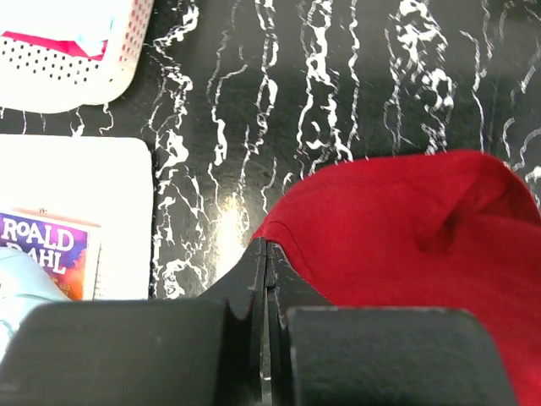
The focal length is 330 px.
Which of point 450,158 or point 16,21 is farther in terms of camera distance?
point 16,21

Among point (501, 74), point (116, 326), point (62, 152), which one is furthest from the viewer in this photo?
point (62, 152)

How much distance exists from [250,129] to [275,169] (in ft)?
0.176

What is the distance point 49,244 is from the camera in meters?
0.373

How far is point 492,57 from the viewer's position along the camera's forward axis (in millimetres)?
352

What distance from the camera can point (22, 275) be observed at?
1.087ft

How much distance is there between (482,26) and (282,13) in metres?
0.216

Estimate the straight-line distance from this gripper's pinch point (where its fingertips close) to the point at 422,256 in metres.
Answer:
0.204

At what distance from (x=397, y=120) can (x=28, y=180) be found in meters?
0.444

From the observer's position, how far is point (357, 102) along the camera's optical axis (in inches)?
14.45

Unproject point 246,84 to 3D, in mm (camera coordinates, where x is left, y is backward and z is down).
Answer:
(29, -375, -139)

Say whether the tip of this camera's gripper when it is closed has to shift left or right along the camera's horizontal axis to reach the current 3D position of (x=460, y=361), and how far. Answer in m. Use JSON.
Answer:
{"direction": "right", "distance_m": 0.020}

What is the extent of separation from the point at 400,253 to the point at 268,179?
0.165m

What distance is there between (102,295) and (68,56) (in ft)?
0.947

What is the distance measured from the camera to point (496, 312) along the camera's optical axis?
0.270 meters

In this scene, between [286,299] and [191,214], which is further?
[191,214]

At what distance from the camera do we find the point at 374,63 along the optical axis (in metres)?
0.363

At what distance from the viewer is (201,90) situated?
0.380m

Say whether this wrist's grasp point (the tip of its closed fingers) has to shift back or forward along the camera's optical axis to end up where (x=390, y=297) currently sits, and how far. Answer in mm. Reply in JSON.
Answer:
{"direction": "forward", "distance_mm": 131}

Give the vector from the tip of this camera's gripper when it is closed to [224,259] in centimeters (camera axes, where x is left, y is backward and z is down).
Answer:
(5.4, -24.3, 4.4)

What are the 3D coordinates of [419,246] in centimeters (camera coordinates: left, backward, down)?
(-13.5, -29.8, 3.7)

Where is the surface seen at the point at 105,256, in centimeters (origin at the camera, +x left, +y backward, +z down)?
(20.3, -39.9, 6.1)

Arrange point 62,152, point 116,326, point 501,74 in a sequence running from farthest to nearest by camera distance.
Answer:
point 62,152 > point 501,74 > point 116,326

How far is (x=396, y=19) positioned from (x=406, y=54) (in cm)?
4.0

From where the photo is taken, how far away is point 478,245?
296 mm

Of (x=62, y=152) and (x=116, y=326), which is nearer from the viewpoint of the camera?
(x=116, y=326)

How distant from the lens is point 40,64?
0.387 metres
